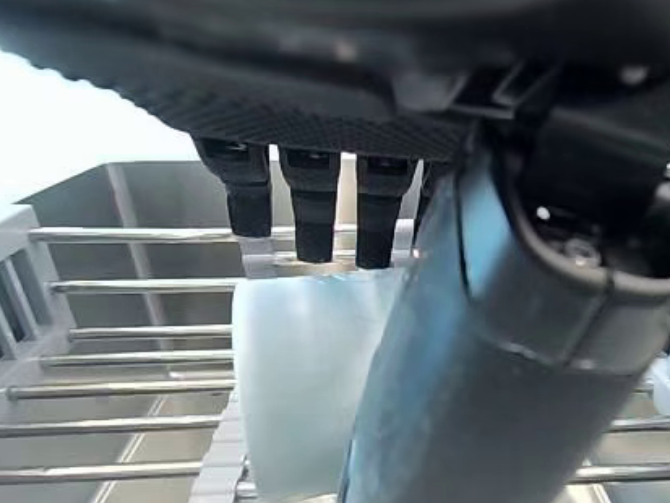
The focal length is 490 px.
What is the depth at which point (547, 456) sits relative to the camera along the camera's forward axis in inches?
2.38

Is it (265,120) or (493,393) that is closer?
(493,393)

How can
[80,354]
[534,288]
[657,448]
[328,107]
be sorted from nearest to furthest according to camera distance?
[534,288], [328,107], [657,448], [80,354]

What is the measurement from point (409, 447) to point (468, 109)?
46 millimetres

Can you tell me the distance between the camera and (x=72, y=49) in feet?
0.220

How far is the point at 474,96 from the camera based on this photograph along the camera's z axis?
6.0 cm

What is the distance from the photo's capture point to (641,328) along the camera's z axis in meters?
0.052

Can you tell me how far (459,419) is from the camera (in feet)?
0.197

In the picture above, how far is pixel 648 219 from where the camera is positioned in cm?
5.7

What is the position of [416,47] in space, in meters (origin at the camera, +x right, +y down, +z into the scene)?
(0.009, -0.023, 0.057)

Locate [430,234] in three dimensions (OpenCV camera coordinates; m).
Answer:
(0.013, -0.002, 0.064)

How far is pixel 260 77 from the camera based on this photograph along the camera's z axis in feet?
0.216

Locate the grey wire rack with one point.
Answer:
(104, 429)

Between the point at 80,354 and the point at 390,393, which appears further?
the point at 80,354

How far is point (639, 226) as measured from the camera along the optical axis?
5.8cm

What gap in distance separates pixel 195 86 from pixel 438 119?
33 mm
